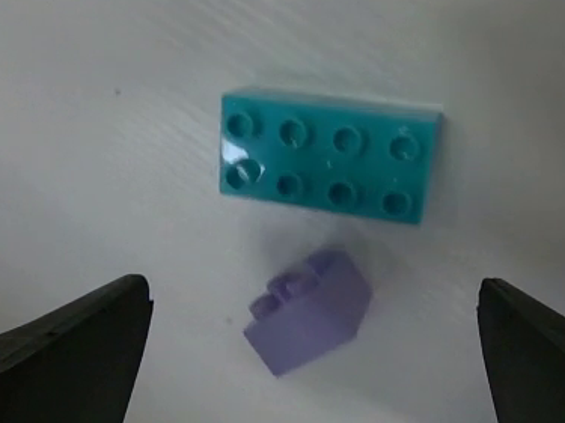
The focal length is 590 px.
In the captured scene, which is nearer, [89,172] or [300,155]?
[300,155]

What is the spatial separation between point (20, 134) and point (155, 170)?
2.21 inches

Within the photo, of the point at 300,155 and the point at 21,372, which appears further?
the point at 300,155

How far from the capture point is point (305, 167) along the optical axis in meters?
0.174

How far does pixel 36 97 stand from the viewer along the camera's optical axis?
0.721 ft

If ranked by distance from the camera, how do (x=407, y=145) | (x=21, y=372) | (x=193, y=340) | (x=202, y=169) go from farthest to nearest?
1. (x=193, y=340)
2. (x=202, y=169)
3. (x=407, y=145)
4. (x=21, y=372)

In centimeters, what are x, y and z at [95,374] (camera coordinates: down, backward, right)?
(3.2, -12.0, -3.7)

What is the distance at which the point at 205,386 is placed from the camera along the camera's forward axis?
0.239 meters

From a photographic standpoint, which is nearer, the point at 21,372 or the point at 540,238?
the point at 21,372

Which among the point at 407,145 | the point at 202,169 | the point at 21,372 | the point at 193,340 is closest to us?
the point at 21,372

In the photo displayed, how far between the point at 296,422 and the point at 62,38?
0.165m

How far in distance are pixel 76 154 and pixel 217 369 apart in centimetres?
9.8

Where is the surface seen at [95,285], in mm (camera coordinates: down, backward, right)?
(29, -240, -73)

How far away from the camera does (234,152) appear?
179 mm

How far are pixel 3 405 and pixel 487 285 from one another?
10.4 centimetres

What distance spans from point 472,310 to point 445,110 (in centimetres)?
6.8

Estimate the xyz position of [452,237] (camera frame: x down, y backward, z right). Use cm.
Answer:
(0.8, -18.6, 5.5)

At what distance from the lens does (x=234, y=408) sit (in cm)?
23.9

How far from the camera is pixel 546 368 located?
0.098m

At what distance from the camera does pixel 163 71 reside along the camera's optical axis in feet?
0.657

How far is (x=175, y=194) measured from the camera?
214 millimetres

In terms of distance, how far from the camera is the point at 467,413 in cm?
20.5

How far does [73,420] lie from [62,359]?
13 mm
